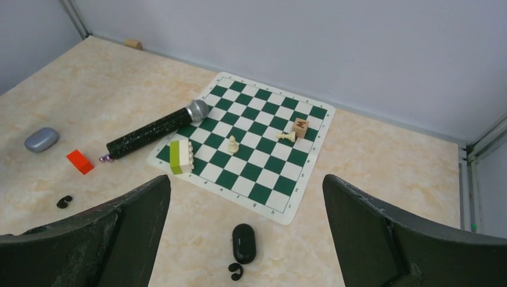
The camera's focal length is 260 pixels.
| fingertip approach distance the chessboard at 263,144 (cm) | 29.7 |
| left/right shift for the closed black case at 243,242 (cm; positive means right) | -1.3 |
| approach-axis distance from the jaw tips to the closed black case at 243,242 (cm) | 7.5 |
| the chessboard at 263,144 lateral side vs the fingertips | right |
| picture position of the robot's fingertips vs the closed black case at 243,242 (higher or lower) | higher |
